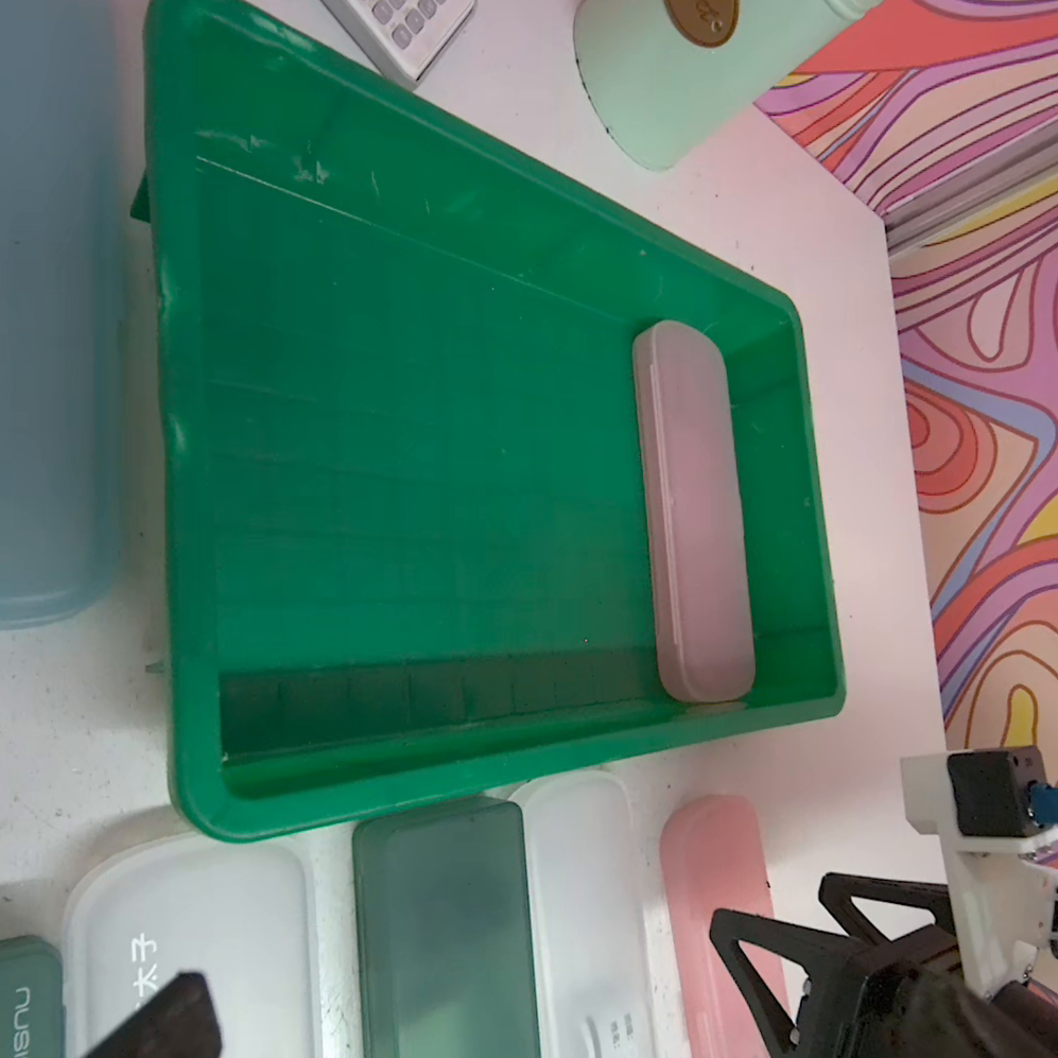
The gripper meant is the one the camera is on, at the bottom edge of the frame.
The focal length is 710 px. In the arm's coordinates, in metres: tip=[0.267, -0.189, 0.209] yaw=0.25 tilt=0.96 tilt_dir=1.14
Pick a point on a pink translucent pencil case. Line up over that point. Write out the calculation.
Pink translucent pencil case: pixel (677, 364)
Spot straight below the gripper: (181, 882)
Error right in the image ≈ 0.246 m
Error up in the image ≈ 0.259 m
Image right, in the arm's axes = (cos(yaw), sin(yaw)) = (cos(0.25), sin(0.25)) = (0.969, 0.247)
Image up, in the arm's axes = (-sin(yaw), cos(yaw)) = (-0.247, 0.969)
Move = error right × image right + error up × image up = 0.246 × (0.969, 0.247) + 0.259 × (-0.247, 0.969) = (0.174, 0.312) m
New position = tip + move = (0.267, -0.189) + (0.174, 0.312) = (0.441, 0.123) m
Distance to move = √(0.174² + 0.312²) = 0.357 m
Lined up to begin with (within 0.02 m)? 0.357 ≥ 0.02, so no
